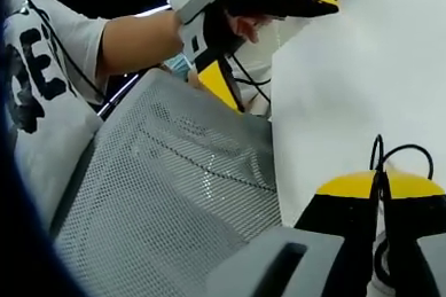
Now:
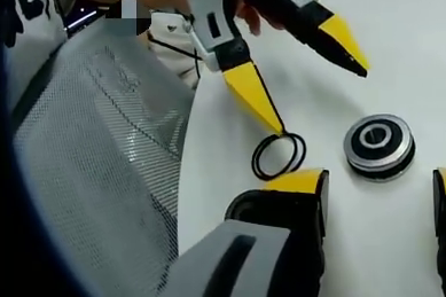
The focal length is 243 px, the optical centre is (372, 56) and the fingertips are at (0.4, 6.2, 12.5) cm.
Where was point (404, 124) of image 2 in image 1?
out of view
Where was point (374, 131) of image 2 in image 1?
out of view
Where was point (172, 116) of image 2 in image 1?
[249, 151]
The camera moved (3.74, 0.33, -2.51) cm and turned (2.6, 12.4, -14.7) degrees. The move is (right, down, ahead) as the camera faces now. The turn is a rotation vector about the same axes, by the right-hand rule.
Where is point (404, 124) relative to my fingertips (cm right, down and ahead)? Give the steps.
Match in image 1: out of view, so can't triangulate
Depth ≈ 14.3 cm
Right of the camera = (x - centre x) * depth / focal length = (404 - 372) * 14.3 / 243 = 1.9 cm
Down from the camera = (y - centre y) * depth / focal length = (124 - 56) * 14.3 / 243 = 4.0 cm
From the fingertips = (right, down, depth) - fingertips = (1.9, 4.0, 14.3) - (0.4, 6.2, 12.5) = (1.5, -2.2, 1.8) cm
Between the fingers? no
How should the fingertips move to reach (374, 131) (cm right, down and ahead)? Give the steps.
Match in image 1: out of view, so can't triangulate
Depth ≈ 14.3 cm
Right of the camera = (x - centre x) * depth / focal length = (374 - 372) * 14.3 / 243 = 0.1 cm
Down from the camera = (y - centre y) * depth / focal length = (131 - 56) * 14.3 / 243 = 4.4 cm
From the fingertips = (right, down, depth) - fingertips = (0.1, 4.4, 14.3) - (0.4, 6.2, 12.5) = (-0.3, -1.8, 1.8) cm
Between the fingers? no
